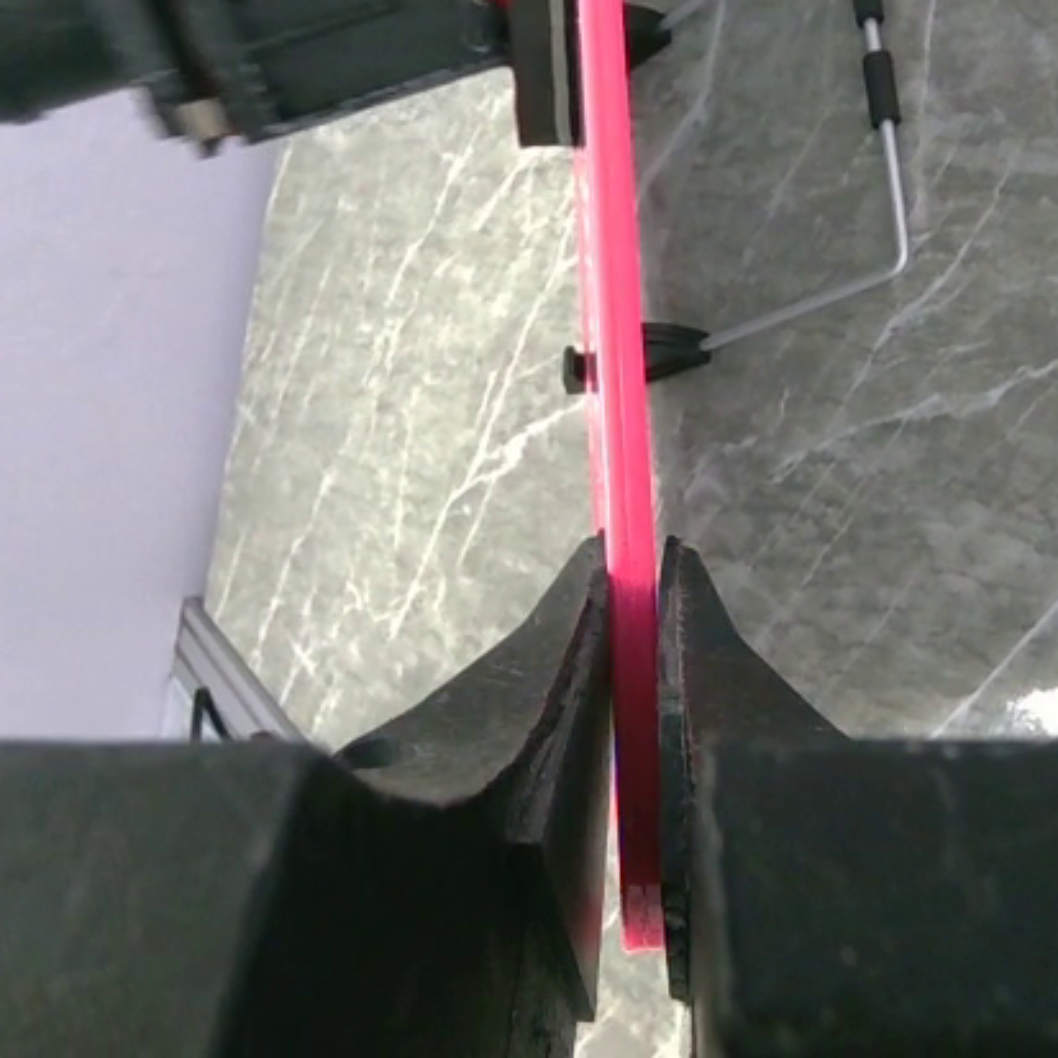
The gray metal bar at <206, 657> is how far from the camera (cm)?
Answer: about 81.6 cm
